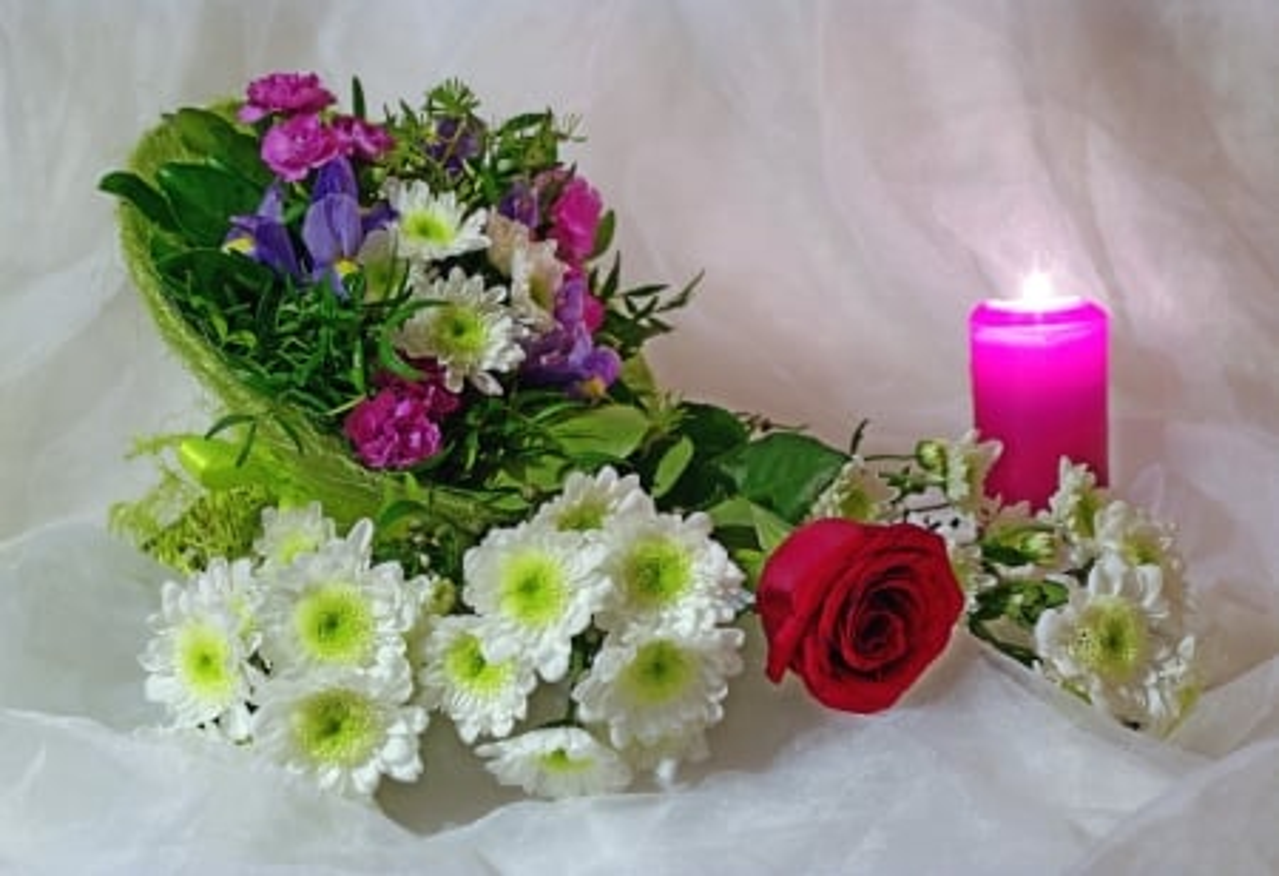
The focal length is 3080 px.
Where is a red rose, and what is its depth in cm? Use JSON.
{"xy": [856, 610], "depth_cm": 116.3}
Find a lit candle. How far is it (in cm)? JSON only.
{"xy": [1038, 388], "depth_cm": 145.2}
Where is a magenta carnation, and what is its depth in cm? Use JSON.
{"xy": [399, 422], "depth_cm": 123.0}
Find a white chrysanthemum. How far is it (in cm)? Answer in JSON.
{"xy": [206, 649], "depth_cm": 121.8}
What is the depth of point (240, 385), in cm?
124.5
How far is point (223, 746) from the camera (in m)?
1.207
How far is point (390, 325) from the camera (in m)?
1.227
